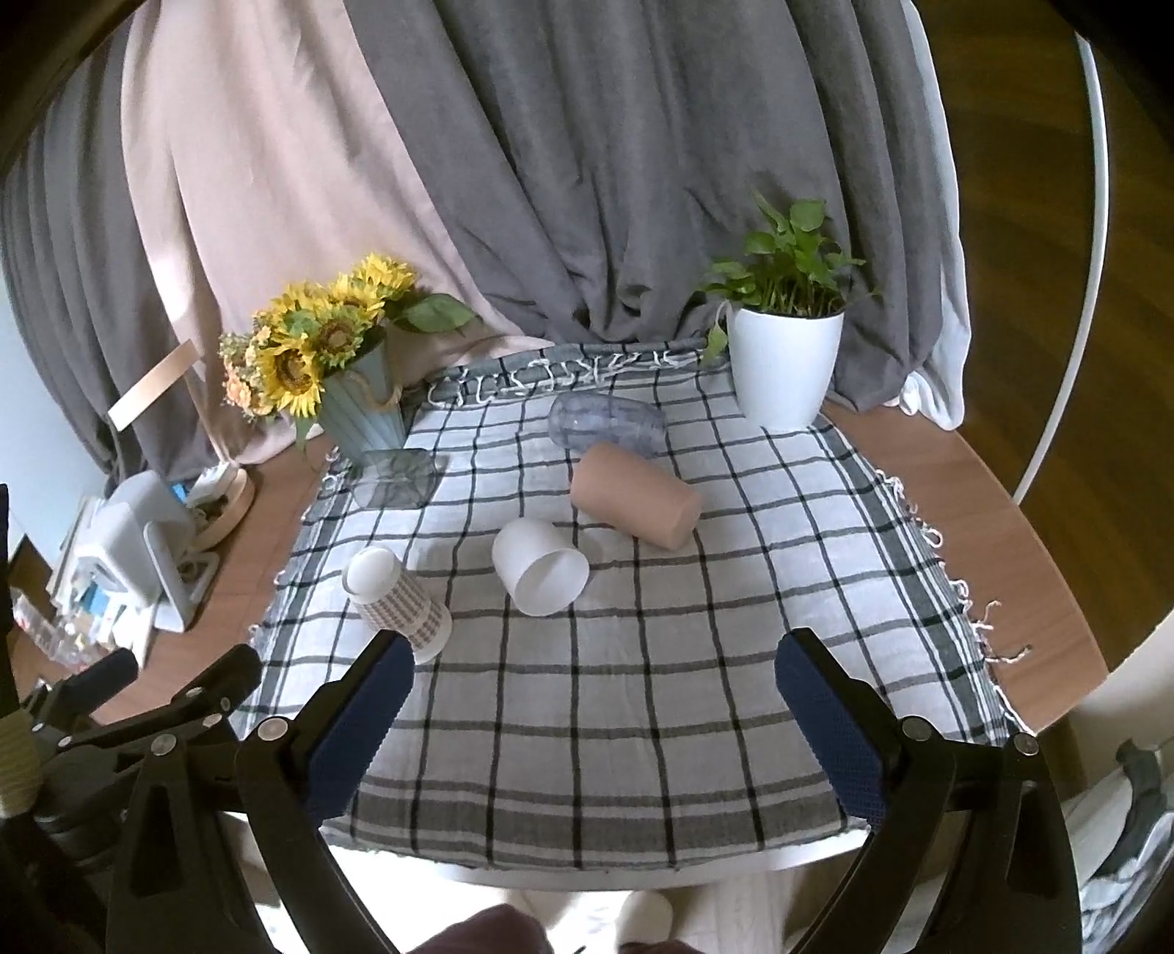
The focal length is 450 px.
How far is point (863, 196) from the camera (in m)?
0.35
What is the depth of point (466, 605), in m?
0.39
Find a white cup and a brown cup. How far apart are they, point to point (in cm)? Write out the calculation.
White cup: pixel (540, 568), depth ~ 34.2 cm
Brown cup: pixel (621, 488), depth ~ 39.0 cm
Gap in the image plane ~ 9.0 cm
Depth gap = 39.0 - 34.2 = 4.8 cm
Total distance = sqrt(gap in the image plane**2 + depth gap**2) = sqrt(9.0**2 + 4.8**2) = 10.2 cm
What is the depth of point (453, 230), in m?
0.55
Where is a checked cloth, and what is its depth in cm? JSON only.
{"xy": [625, 730], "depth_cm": 29.0}
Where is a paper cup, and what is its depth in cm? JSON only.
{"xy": [389, 597], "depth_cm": 30.8}
